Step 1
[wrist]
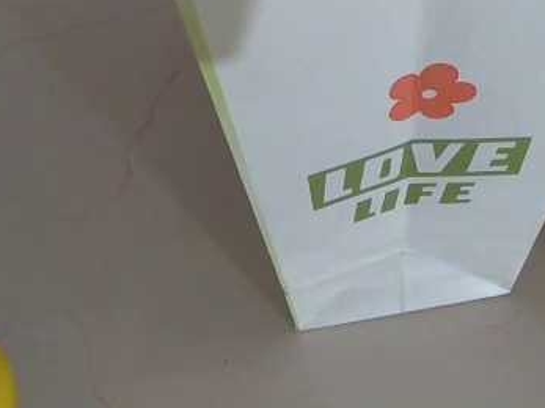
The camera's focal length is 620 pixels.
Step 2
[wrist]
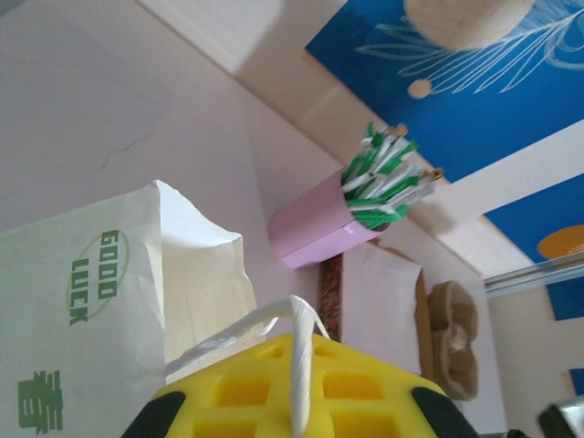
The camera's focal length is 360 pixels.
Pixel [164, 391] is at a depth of 64 millimeters.
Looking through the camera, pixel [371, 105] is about 648 millimeters away.
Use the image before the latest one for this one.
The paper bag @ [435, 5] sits 142 millimeters from the camera.
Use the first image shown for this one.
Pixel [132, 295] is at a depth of 331 millimeters.
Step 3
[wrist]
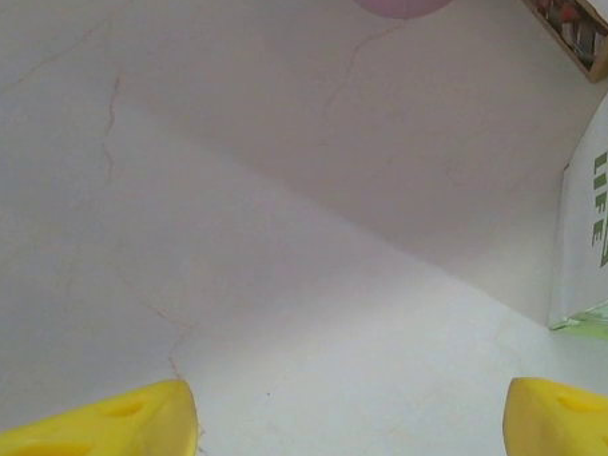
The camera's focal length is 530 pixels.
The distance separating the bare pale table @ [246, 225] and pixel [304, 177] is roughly 55 millimeters.
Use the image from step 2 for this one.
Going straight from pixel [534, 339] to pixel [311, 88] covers 793 millimeters.
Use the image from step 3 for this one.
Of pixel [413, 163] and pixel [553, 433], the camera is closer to pixel [553, 433].
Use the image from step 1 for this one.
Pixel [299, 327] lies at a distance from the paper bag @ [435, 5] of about 197 millimeters.
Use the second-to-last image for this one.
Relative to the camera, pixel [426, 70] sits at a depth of 580 millimeters.
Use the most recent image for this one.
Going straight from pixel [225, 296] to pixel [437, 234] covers 154 millimeters.
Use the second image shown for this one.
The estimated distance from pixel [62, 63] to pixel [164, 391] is 517 millimeters.
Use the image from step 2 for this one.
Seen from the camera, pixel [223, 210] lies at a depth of 515 millimeters.
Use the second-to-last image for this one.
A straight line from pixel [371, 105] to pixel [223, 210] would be 337 millimeters long.
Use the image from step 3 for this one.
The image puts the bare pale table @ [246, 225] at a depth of 388 millimeters.
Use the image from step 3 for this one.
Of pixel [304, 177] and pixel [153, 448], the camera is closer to pixel [153, 448].
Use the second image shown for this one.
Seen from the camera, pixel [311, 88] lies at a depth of 641 millimeters.
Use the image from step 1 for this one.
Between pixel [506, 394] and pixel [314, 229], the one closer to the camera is pixel [314, 229].
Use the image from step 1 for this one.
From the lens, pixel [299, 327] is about 306 millimeters away.
